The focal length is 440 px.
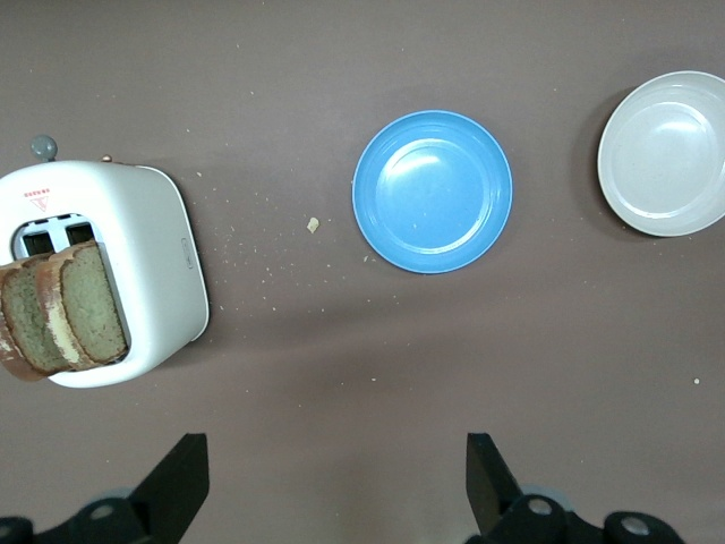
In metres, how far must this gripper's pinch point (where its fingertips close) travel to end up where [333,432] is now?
0.482

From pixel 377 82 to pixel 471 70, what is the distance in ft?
0.385

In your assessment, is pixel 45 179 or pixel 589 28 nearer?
pixel 45 179

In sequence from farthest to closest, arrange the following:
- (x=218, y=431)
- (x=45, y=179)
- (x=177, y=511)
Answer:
(x=218, y=431), (x=45, y=179), (x=177, y=511)

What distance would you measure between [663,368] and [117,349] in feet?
2.242

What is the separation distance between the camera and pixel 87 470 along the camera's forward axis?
2.045 ft

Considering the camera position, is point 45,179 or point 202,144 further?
point 202,144

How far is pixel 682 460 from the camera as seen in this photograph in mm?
631

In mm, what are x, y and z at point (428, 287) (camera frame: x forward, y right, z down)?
(585, 83, 14)

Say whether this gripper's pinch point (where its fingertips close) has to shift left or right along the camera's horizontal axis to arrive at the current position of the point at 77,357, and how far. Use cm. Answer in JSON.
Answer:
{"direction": "left", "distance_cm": 23.1}

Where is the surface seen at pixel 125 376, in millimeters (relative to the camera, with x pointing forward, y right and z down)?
(434, -240, 99)

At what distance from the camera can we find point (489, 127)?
0.553 meters

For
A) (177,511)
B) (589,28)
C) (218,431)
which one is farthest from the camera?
(218,431)

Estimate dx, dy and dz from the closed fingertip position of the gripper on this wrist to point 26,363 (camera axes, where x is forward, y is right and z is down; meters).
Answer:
(0.198, -0.272, 0.010)

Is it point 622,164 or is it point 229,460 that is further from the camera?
point 229,460

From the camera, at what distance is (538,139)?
55.6 cm

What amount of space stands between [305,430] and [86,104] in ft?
1.671

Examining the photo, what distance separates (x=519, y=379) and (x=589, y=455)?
16.0 centimetres

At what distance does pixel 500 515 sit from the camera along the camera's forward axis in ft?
0.367

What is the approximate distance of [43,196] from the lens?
15.82 inches

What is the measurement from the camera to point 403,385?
60.8 centimetres

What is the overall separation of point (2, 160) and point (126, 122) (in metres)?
0.165

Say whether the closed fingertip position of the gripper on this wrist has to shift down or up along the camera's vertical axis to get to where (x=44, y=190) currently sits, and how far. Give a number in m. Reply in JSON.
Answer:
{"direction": "up", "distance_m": 0.141}

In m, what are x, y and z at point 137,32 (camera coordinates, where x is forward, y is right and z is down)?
(0.529, -0.278, -0.297)

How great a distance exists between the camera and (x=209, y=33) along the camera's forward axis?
53.0 centimetres

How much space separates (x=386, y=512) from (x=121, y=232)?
52.0 cm

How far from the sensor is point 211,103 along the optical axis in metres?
0.543
